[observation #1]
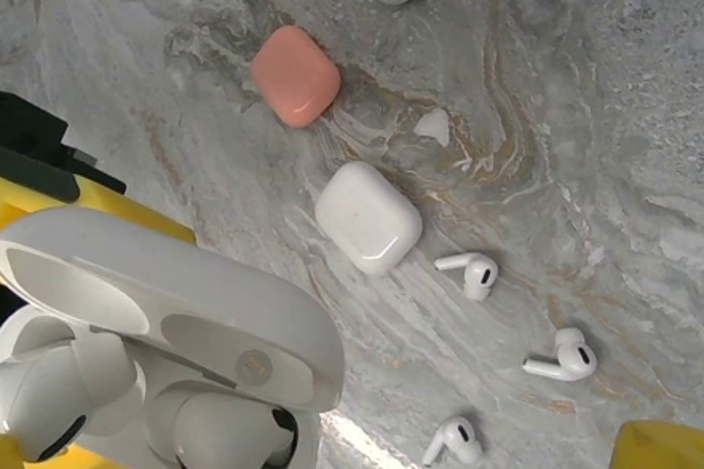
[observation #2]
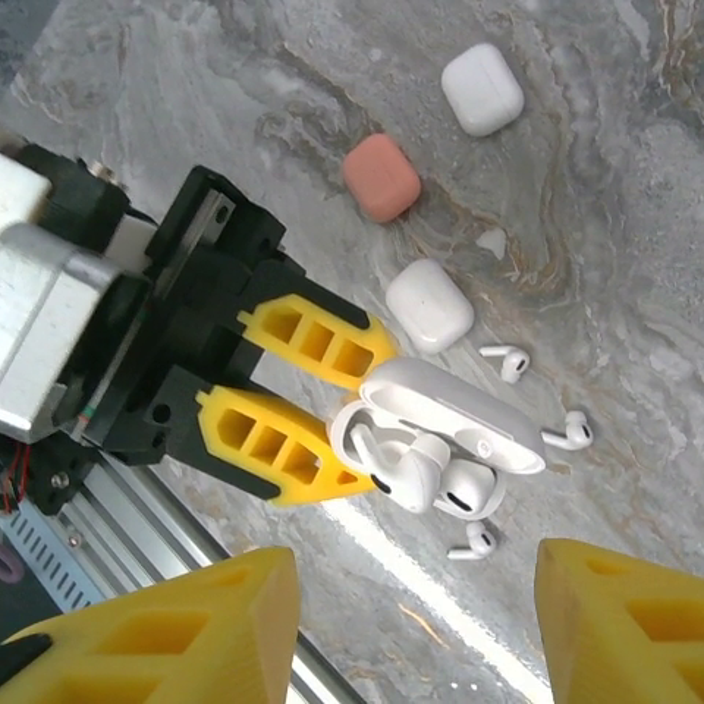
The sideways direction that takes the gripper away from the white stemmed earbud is left.
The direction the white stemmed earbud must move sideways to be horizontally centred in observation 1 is left.
